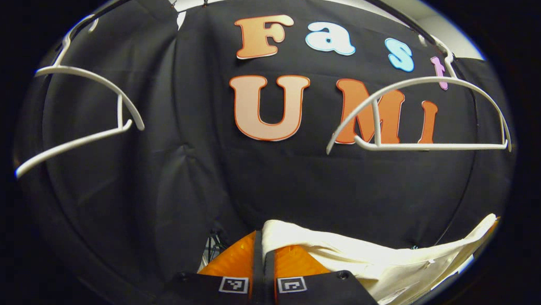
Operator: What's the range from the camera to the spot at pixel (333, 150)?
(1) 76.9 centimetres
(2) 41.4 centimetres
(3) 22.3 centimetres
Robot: (1)
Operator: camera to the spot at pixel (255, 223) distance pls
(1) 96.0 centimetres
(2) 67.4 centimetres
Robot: (1)
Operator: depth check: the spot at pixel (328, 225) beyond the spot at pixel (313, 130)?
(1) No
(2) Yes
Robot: (2)
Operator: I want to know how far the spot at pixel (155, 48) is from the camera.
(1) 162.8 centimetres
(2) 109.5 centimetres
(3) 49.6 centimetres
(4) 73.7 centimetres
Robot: (3)
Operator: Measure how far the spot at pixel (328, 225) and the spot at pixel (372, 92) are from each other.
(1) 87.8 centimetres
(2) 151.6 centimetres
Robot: (1)
